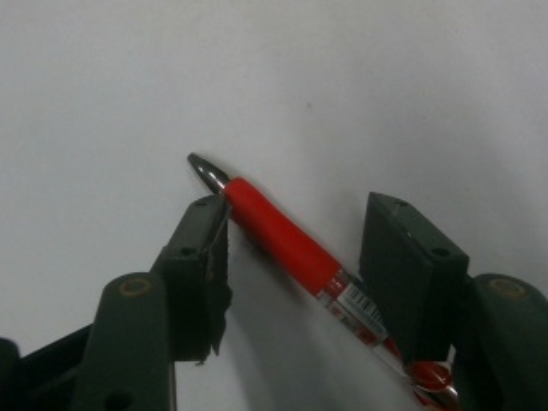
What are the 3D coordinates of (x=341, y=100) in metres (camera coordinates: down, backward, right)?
(-0.034, -0.120, 0.021)

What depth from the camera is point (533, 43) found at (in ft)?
0.39

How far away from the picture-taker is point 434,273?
0.07 m

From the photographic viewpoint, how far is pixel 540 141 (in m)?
0.12

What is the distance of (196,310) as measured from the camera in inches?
2.83

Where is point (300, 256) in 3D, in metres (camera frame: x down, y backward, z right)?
(0.013, -0.095, 0.007)

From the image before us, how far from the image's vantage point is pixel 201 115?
0.12 metres

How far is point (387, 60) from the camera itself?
121mm

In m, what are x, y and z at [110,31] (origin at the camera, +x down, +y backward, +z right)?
(-0.061, -0.127, -0.057)

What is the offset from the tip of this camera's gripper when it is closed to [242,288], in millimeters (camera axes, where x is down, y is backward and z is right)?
(17, 0, -14)

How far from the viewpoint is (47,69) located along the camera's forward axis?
0.413 feet

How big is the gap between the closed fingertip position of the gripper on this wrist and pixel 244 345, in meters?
0.04

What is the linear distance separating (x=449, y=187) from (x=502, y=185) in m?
0.02

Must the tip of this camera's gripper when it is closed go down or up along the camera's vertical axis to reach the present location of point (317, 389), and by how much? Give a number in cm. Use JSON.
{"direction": "down", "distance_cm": 4.7}

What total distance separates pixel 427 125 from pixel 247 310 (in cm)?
8.0

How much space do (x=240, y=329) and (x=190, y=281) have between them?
2.03 inches

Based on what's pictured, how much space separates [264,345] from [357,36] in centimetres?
10.3

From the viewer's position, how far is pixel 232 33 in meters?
0.12

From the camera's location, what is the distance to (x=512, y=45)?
0.12 m

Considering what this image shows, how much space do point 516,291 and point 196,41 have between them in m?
0.12

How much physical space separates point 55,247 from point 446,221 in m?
0.12

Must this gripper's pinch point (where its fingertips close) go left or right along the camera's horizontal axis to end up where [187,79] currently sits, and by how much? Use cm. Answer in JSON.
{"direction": "left", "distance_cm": 3.3}
